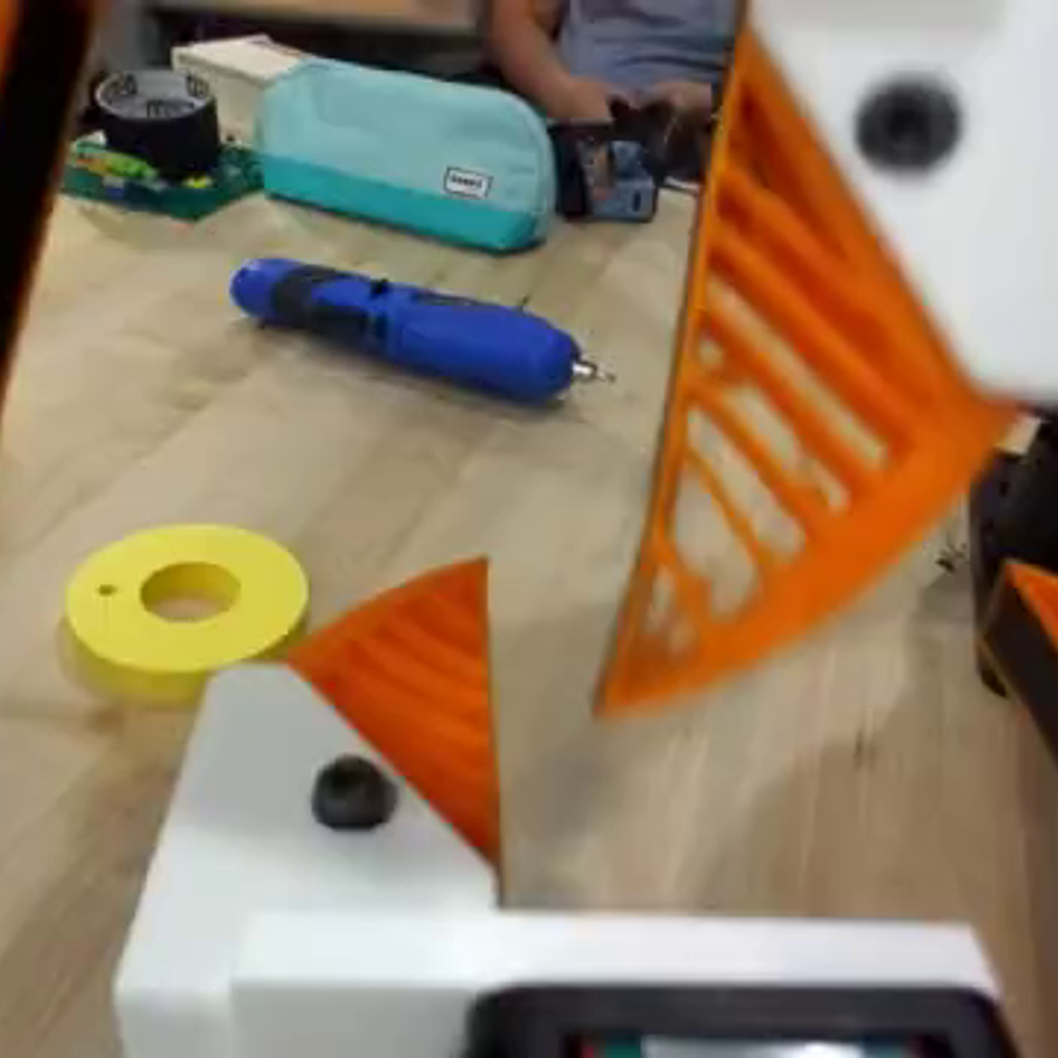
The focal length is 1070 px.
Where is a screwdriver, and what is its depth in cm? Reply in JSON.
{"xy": [477, 342], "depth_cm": 57.0}
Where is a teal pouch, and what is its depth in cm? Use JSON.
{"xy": [412, 151], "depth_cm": 76.0}
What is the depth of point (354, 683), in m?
0.12
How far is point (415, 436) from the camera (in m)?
0.55
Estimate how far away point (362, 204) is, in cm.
78.4
